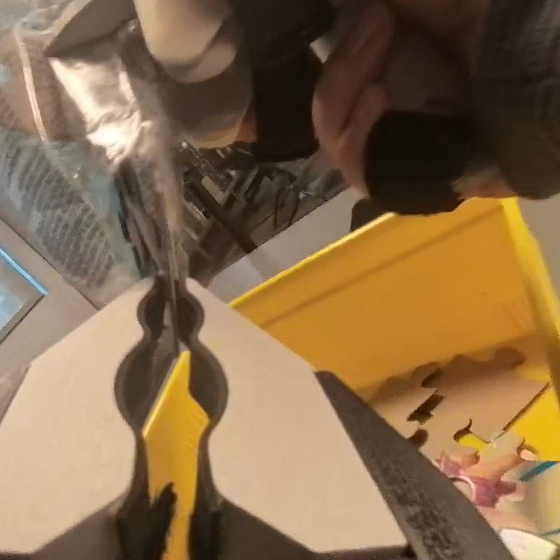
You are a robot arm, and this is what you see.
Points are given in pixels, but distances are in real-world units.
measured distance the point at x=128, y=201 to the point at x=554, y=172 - 11.2 cm
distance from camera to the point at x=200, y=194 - 87.4 cm
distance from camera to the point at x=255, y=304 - 33.6 cm
